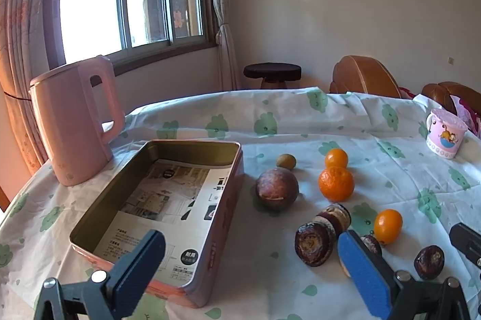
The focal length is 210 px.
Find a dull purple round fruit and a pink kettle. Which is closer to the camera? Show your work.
Dull purple round fruit: at (276, 186), depth ≈ 21.4 cm
Pink kettle: at (76, 142), depth ≈ 26.8 cm
Compare the depths: 21.4 < 26.8
Answer: dull purple round fruit
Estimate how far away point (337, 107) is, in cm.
38.0
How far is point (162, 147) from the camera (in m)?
0.30
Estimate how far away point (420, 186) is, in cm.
24.5
